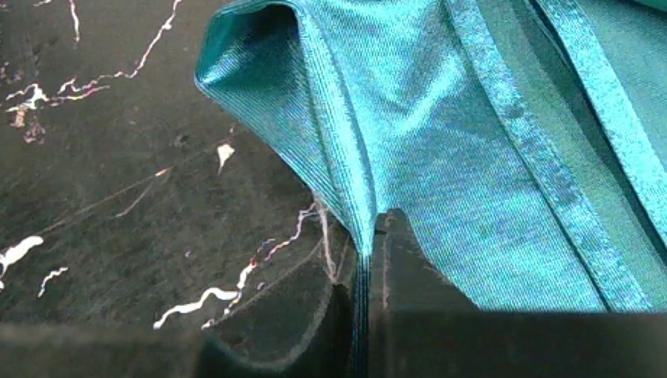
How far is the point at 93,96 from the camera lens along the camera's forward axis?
18.5cm

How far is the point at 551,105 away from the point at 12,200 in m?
0.14

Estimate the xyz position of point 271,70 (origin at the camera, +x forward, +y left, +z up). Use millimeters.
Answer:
(147, 14, 28)

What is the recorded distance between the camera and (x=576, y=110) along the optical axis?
0.490 feet

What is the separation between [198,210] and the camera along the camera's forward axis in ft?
0.55

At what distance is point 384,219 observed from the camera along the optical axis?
137 mm

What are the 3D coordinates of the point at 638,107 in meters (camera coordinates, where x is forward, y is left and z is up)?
(0.143, -0.074, 0.019)

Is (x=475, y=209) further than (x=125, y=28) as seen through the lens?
No

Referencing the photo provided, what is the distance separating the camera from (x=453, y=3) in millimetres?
159

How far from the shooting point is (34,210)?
6.95 inches

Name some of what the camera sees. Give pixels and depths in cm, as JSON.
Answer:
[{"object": "shiny hem", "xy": [541, 158], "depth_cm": 14.9}]

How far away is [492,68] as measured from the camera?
15.6cm

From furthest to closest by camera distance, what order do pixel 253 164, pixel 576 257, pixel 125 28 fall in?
1. pixel 125 28
2. pixel 253 164
3. pixel 576 257

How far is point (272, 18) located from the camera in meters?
0.14

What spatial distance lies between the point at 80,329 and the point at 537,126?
5.28 inches

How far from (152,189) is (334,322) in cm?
10.0

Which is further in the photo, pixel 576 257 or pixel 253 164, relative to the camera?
pixel 253 164

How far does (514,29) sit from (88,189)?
0.12m
